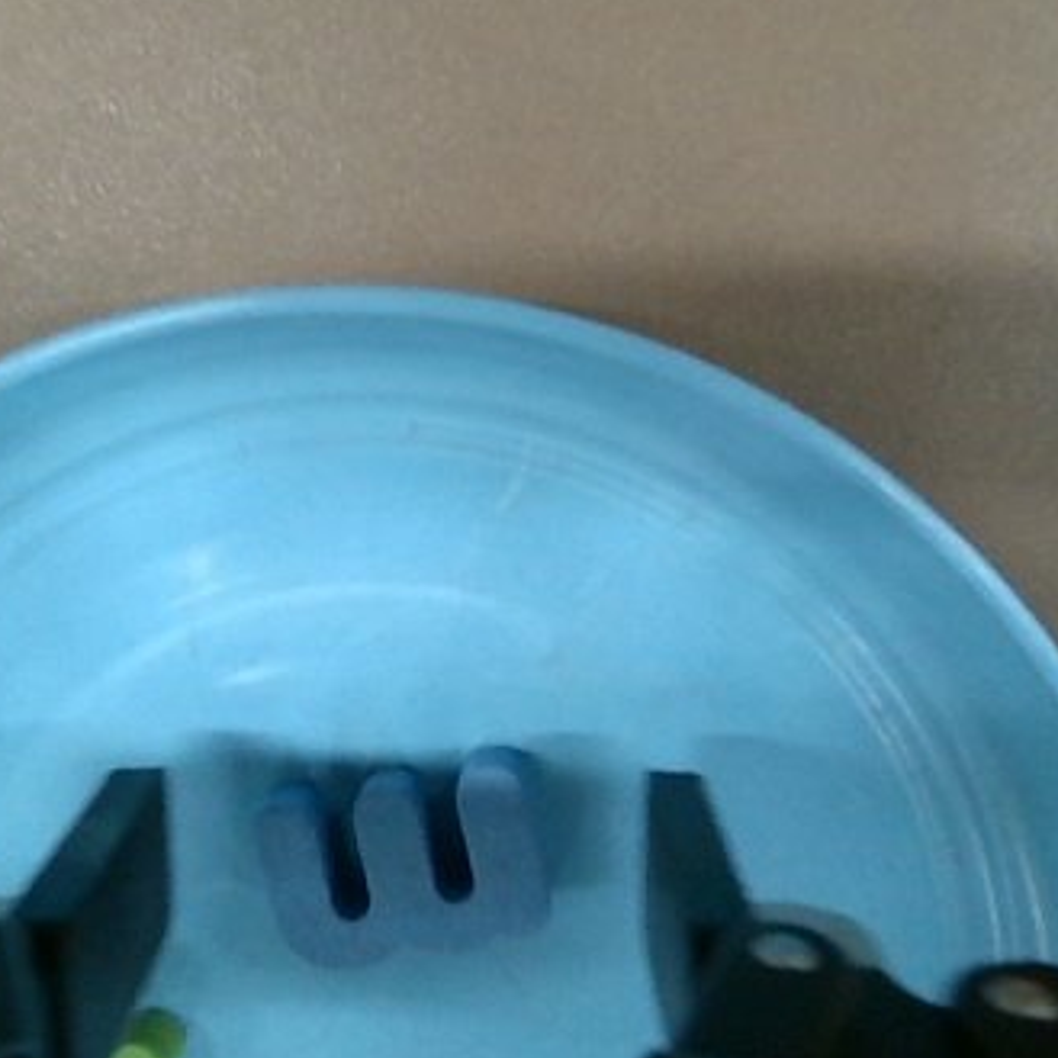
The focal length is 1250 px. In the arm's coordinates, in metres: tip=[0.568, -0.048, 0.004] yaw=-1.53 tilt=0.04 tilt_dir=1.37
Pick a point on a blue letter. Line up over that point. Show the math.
Blue letter: at (403, 847)
Spot straight below the gripper: (401, 874)
Error right in the image ≈ 0.000 m
Error up in the image ≈ 0.005 m
Image right, in the arm's axes = (cos(yaw), sin(yaw)) = (cos(-1.53), sin(-1.53)) = (0.041, -0.999)
Image up, in the arm's axes = (-sin(yaw), cos(yaw)) = (0.999, 0.041)
Move = error right × image right + error up × image up = 0.000 × (0.041, -0.999) + 0.005 × (0.999, 0.041) = (0.005, 0.000) m
Goal = tip + move = (0.568, -0.048) + (0.005, 0.000) = (0.573, -0.048) m
Distance to move = √(0.005² + 0.000²) = 0.005 m
Lined up before the move (within 0.02 m)? 0.005 < 0.02, so yes
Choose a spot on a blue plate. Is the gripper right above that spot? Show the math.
Blue plate: at (403, 490)
Spot straight below the gripper: (401, 874)
Error right in the image ≈ 0.001 m
Error up in the image ≈ 0.051 m
Image right, in the arm's axes = (cos(yaw), sin(yaw)) = (cos(-1.53), sin(-1.53)) = (0.041, -0.999)
Image up, in the arm's axes = (-sin(yaw), cos(yaw)) = (0.999, 0.041)
Move = error right × image right + error up × image up = 0.001 × (0.041, -0.999) + 0.051 × (0.999, 0.041) = (0.051, 0.001) m
Goal = tip + move = (0.568, -0.048) + (0.051, 0.001) = (0.619, -0.047) m
Distance to move = √(0.051² + 0.001²) = 0.051 m
Lined up (within 0.02 m)? 0.051 ≥ 0.02, so no
